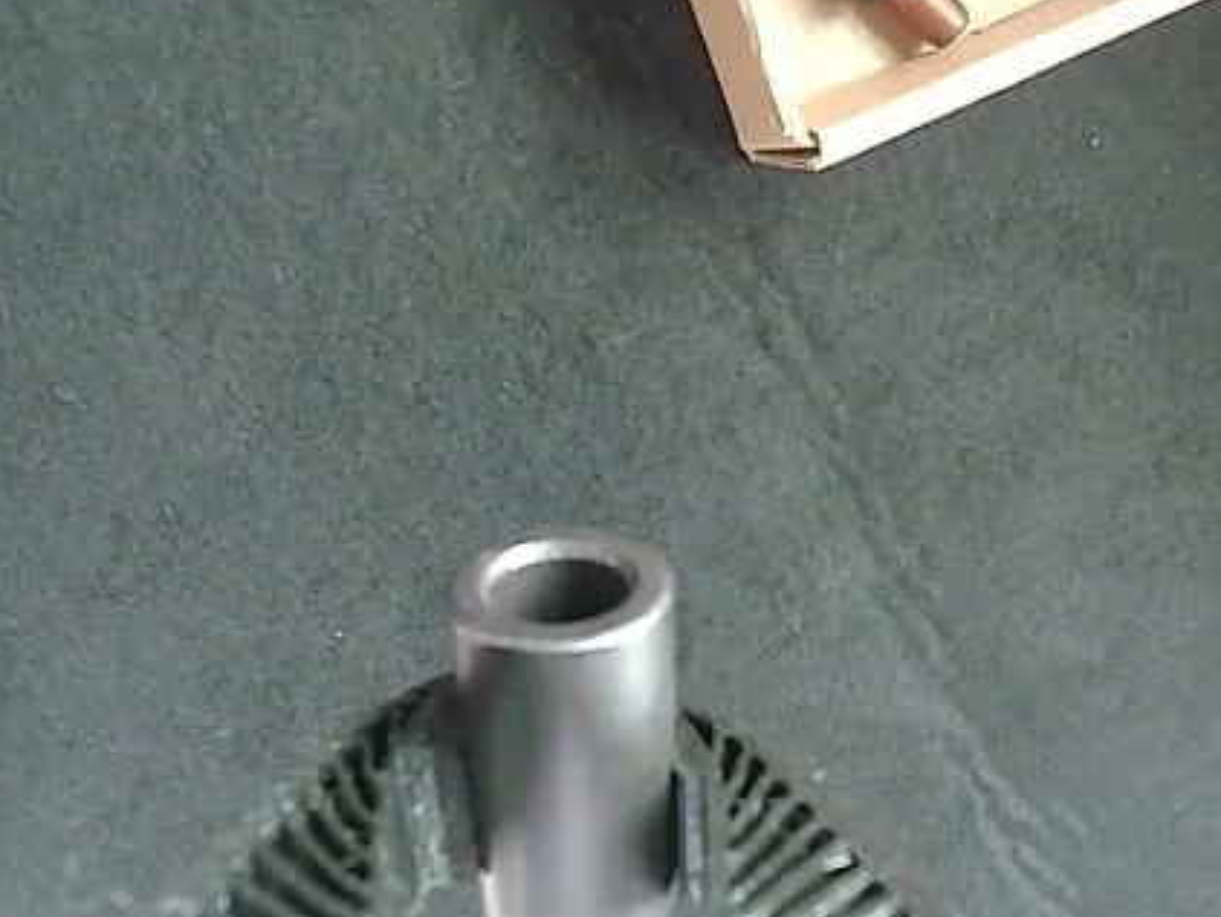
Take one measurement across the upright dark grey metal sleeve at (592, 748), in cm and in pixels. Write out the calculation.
Actual span ~ 2.0 cm
Endpoints: (461, 760), (677, 741)
Span in pixels = sqrt((677 - 461)**2 + (760 - 741)**2) = 217 px
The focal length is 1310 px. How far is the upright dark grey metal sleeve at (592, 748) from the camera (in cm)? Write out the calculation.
Depth = focal length * actual span / span in pixels = 1310 * 2.0 / 217 = 12.1 cm
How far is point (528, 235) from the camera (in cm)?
27.9
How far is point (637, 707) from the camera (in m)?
0.12
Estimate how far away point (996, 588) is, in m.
0.33
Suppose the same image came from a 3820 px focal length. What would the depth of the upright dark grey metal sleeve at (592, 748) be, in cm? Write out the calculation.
Depth = focal length * actual span / span in pixels = 3820 * 2.0 / 217 = 35.2 cm
